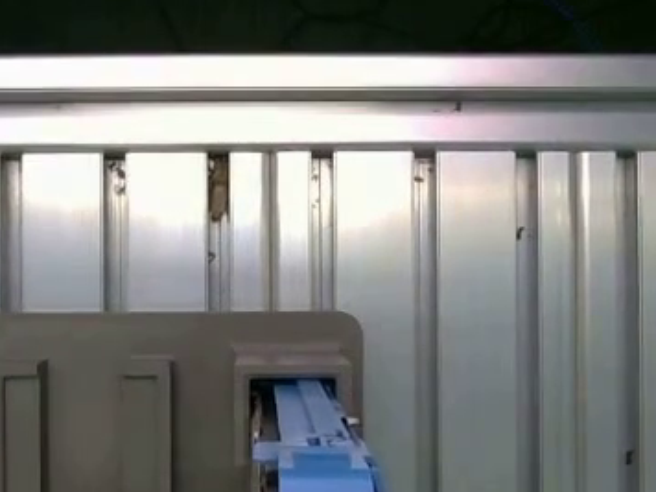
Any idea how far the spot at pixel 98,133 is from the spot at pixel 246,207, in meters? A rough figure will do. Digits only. 0.06
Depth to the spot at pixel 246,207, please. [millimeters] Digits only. 281
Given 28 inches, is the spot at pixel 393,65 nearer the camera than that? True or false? True.
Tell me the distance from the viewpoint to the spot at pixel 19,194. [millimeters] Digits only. 276
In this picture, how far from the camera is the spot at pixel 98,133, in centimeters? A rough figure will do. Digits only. 28
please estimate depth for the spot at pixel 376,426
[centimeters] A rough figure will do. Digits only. 28
